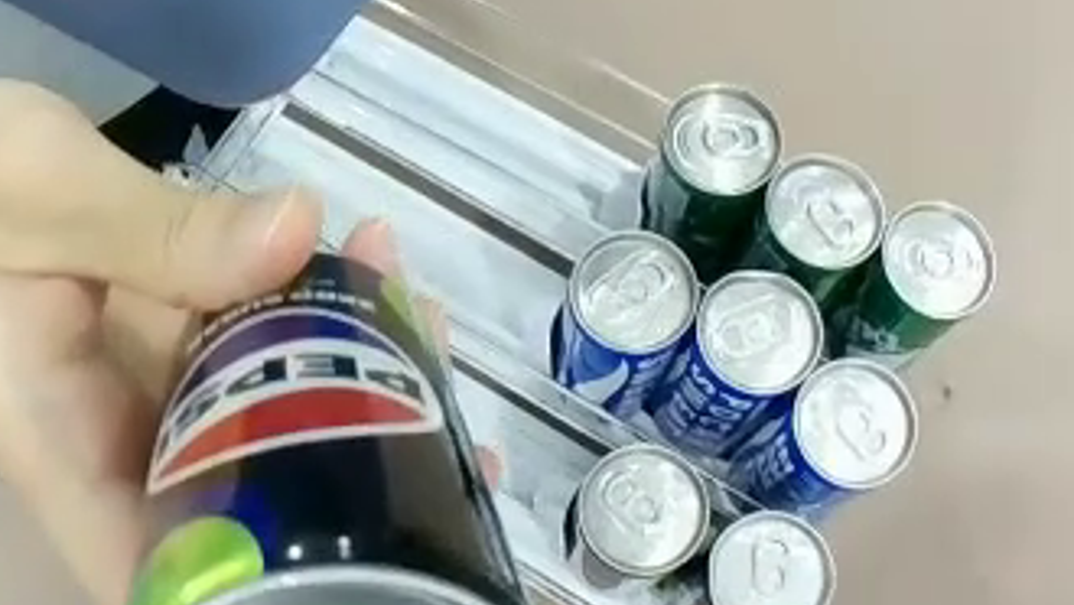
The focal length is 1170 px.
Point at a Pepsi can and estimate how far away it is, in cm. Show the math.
Pixel: (623, 317)
Edges: (570, 287), (675, 347)
Size in pixels = √((675 - 570)² + (347 - 287)²) = 121 px
Actual size ≈ 4.8 cm
Distance = focal length · actual size / size in pixels = 1170 · 4.8 / 121 = 46.4 cm
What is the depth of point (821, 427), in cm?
43.2
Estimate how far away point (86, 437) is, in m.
0.242
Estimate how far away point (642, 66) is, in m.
0.643
